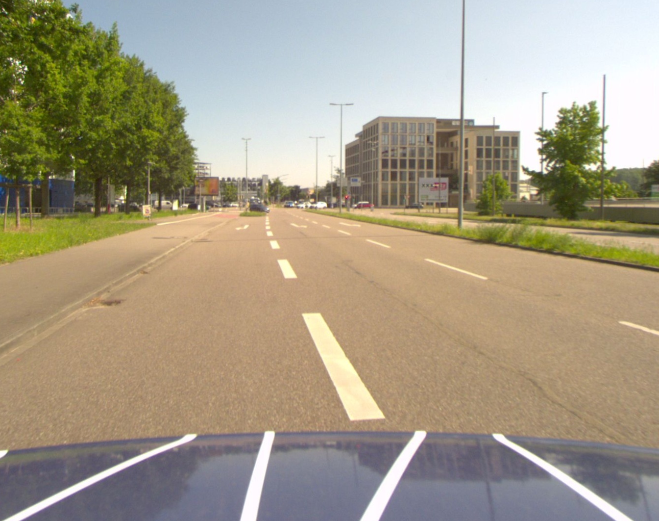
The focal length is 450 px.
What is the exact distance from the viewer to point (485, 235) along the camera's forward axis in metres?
15.7

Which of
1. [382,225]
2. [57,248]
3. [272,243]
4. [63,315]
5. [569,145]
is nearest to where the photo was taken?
[63,315]

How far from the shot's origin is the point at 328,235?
21045 millimetres

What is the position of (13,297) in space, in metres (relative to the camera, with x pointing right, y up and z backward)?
(-5.42, -0.64, -7.06)

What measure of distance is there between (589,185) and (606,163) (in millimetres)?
3116

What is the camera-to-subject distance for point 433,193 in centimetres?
7957

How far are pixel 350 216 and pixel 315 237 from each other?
67.2ft

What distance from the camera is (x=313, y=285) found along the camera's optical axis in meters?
9.13

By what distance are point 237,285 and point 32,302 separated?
370cm

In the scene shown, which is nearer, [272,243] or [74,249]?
[74,249]

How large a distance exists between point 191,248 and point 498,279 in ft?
35.9

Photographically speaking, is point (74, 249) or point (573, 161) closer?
point (74, 249)

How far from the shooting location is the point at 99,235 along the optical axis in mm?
17124

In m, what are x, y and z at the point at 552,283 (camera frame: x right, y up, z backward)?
(4.17, -0.38, -9.34)

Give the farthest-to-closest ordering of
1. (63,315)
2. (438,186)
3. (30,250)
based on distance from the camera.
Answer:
(438,186), (30,250), (63,315)

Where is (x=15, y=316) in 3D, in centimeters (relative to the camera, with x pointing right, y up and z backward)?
(-453, -81, -597)

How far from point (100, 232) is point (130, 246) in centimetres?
405

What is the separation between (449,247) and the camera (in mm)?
15843

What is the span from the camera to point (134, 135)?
28.6 metres

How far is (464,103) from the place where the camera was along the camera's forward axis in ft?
63.3

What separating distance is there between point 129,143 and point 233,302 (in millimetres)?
26960

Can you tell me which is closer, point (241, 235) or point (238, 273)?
point (238, 273)

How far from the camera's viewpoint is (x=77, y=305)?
22.3 ft
